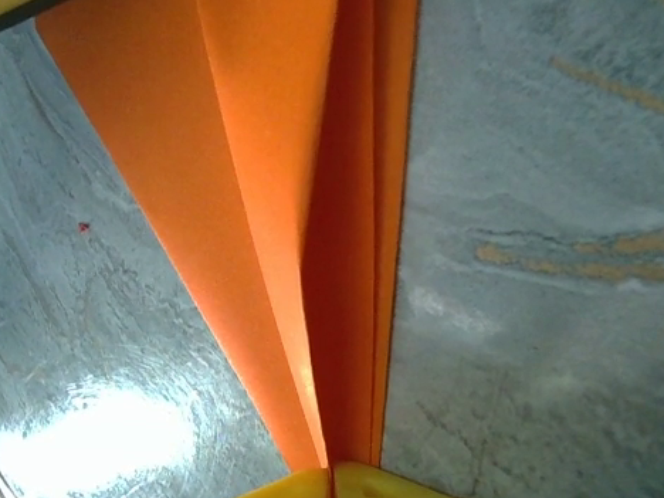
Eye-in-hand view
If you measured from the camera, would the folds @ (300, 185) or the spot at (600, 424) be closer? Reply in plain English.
The spot at (600, 424), I think.
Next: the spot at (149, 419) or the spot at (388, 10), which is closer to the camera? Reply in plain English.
The spot at (388, 10), it seems.
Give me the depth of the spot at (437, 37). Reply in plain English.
Roughly 67 millimeters from the viewpoint.
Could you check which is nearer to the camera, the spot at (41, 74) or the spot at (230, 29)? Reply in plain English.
The nearer one is the spot at (230, 29).
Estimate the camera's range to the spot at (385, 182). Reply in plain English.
Around 74 millimeters.
